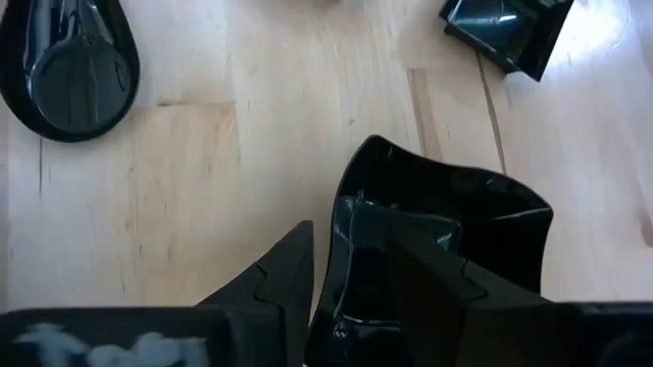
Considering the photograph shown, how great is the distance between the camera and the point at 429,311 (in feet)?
0.242

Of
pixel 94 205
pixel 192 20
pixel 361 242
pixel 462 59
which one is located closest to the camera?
pixel 361 242

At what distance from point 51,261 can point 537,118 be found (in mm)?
238

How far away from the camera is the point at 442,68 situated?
0.575 ft

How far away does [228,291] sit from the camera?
0.204 ft

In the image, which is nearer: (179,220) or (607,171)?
(179,220)

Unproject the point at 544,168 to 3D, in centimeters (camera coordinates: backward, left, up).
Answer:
(-17.7, -11.8, 0.7)

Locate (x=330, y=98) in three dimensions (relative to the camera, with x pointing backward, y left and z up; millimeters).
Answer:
(-160, -3, 41)

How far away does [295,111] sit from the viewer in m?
0.156

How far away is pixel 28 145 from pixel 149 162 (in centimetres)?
4.6

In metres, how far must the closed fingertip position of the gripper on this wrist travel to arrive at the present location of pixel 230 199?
0.063

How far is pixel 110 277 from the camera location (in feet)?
0.427

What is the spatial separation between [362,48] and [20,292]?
178mm

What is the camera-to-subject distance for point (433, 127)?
16.8cm

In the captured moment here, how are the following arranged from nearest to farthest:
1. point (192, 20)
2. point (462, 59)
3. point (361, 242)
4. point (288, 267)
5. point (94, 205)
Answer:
point (288, 267) → point (361, 242) → point (94, 205) → point (192, 20) → point (462, 59)

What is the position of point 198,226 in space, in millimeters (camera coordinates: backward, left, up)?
(-139, 53, -18)

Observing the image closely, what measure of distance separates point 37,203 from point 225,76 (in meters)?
0.091

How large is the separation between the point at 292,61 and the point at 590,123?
17.1 cm

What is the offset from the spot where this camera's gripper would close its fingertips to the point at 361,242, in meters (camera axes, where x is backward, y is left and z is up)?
(-0.004, -0.002, -0.002)

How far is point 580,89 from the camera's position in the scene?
0.191 meters

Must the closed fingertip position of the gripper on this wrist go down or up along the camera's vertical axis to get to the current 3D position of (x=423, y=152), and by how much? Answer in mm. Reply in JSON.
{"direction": "up", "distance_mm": 34}

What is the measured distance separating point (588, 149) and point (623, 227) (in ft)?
0.153

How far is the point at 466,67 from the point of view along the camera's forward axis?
0.178 meters

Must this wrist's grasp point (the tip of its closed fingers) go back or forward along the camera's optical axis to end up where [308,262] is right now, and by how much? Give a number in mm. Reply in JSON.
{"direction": "back", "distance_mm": 23}

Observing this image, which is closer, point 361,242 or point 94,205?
point 361,242

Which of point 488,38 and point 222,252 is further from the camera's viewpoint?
point 488,38

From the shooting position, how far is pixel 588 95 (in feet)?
0.628
